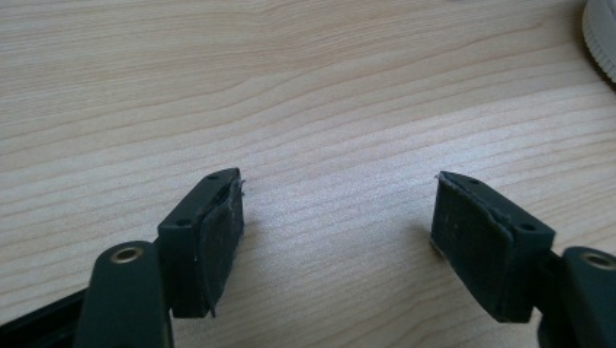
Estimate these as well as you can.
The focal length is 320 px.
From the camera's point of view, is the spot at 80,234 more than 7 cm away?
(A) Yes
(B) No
A
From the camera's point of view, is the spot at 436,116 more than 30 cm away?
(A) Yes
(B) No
B
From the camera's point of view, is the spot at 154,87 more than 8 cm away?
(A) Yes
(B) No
A
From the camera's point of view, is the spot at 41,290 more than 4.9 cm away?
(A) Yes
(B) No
A
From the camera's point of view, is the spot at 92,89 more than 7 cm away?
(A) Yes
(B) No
A
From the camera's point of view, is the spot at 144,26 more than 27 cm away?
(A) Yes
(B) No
B
